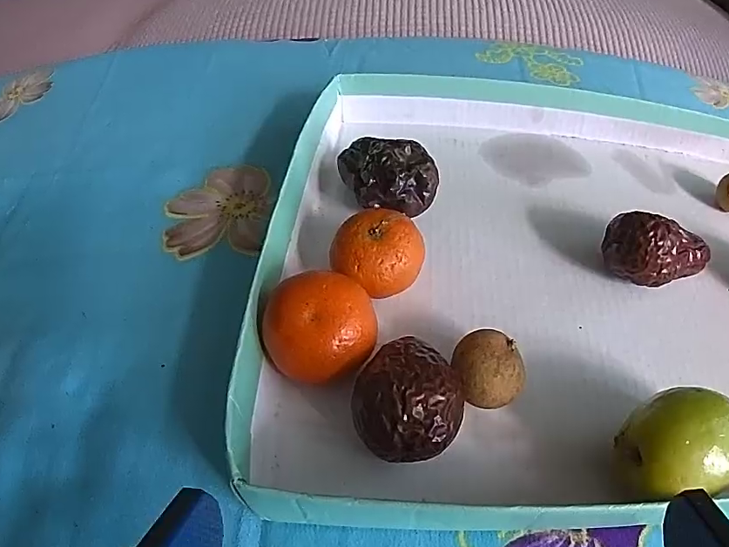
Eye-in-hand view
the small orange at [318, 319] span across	4 cm.
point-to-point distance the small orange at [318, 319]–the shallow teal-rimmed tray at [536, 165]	16 cm.
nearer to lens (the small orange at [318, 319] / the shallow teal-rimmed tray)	The small orange.
